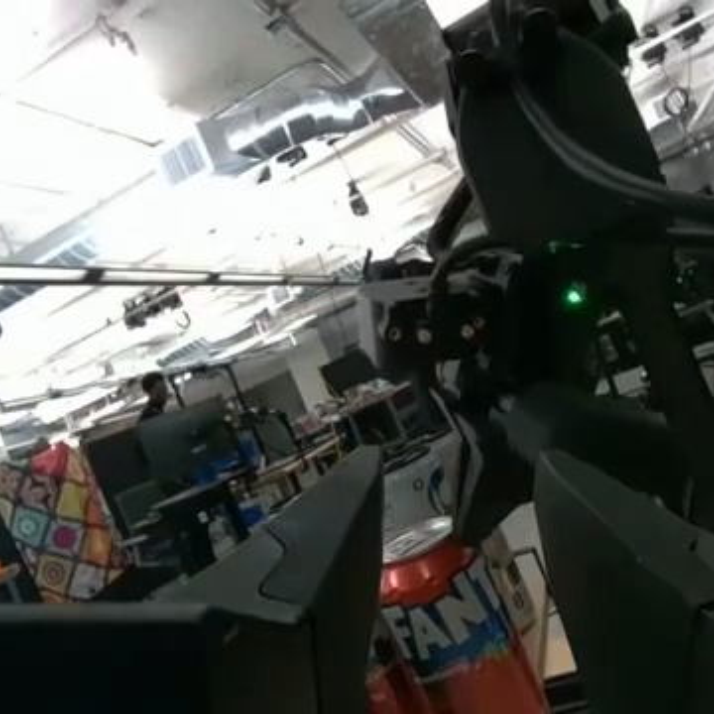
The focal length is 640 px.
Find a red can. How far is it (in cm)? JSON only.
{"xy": [443, 607], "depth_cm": 32.3}
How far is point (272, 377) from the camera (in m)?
5.217
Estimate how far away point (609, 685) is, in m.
0.077
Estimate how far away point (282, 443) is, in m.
4.855
